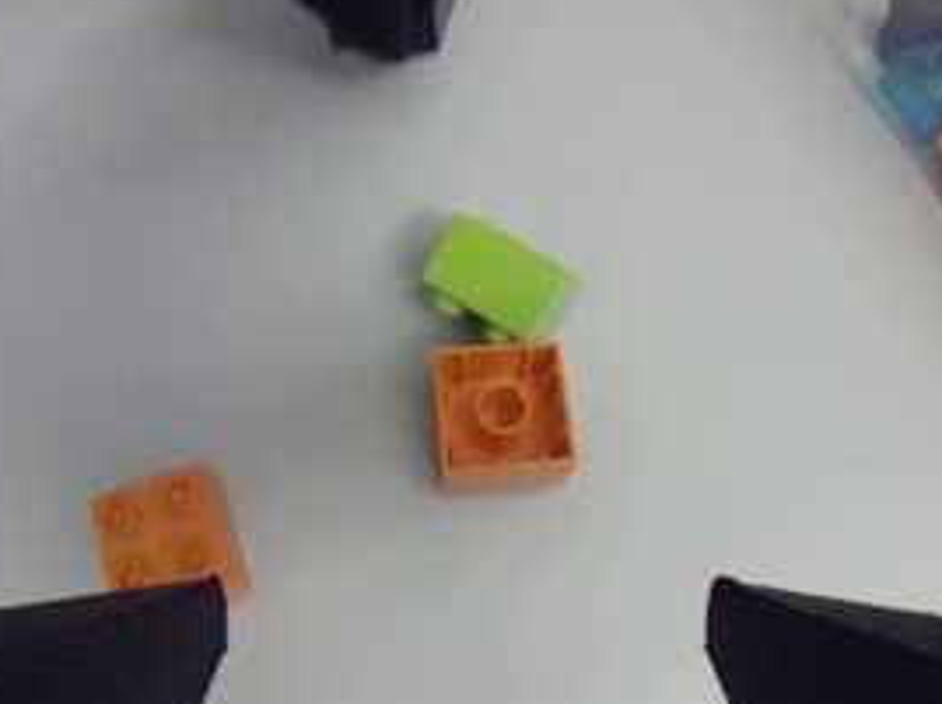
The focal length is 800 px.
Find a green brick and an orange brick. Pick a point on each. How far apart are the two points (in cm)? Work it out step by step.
Green brick: pixel (495, 281), depth ≈ 19.2 cm
Orange brick: pixel (162, 520), depth ≈ 17.8 cm
Offset across the image ≈ 9.8 cm
Depth offset = 19.2 - 17.8 = 1.4 cm
Total distance = √(offset across the image² + depth offset²) = √(9.8² + 1.4²) = 9.9 cm
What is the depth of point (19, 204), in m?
0.23
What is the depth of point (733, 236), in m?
0.24
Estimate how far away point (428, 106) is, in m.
0.25
